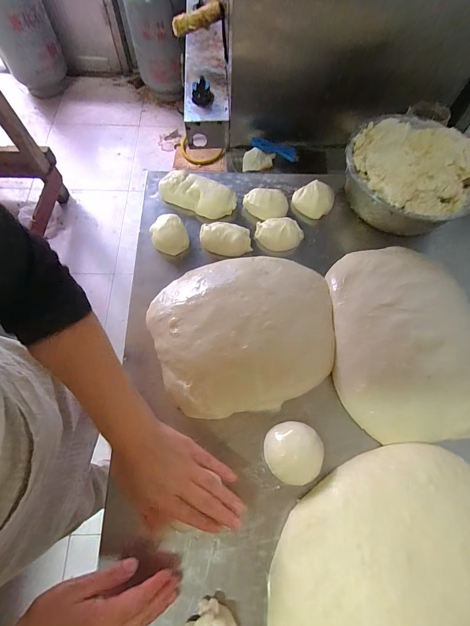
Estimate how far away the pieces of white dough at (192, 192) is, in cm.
57.7
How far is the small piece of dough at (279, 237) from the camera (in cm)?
55.6
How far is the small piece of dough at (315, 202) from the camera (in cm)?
59.4
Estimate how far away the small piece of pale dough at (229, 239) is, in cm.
54.2
